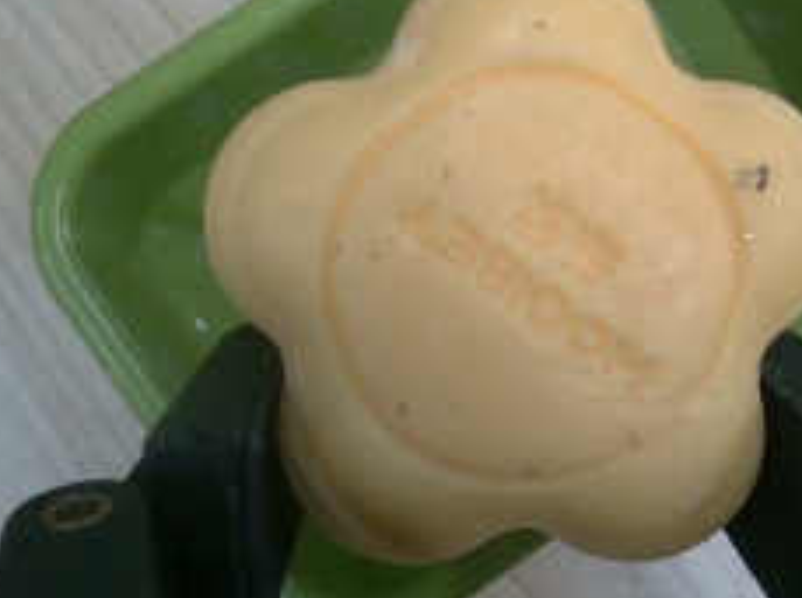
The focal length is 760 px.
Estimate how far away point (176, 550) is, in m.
0.07
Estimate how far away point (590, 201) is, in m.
0.07
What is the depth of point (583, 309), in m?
0.07
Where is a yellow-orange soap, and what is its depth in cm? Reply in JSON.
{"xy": [527, 218], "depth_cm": 6.7}
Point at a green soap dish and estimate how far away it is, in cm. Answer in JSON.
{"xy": [775, 22], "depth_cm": 11.9}
